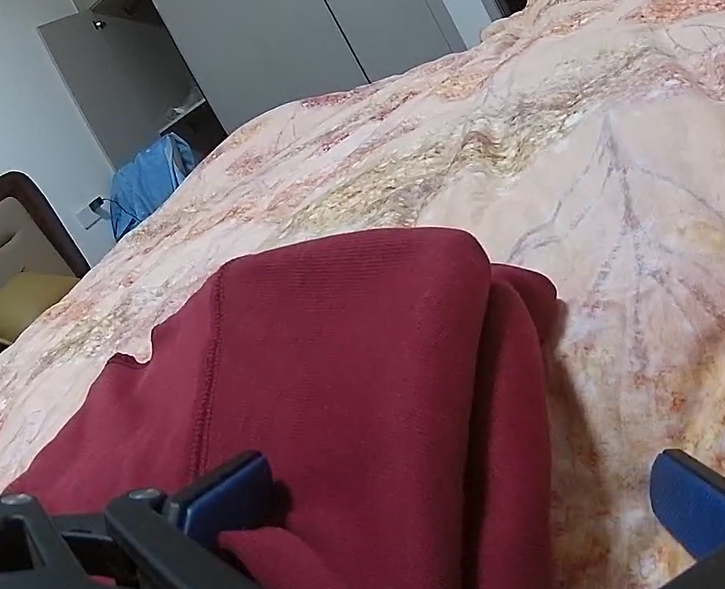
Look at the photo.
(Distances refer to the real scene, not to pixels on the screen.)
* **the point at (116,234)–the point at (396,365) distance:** 2.92 m.
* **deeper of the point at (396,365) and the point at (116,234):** The point at (116,234).
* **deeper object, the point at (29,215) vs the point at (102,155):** The point at (102,155).
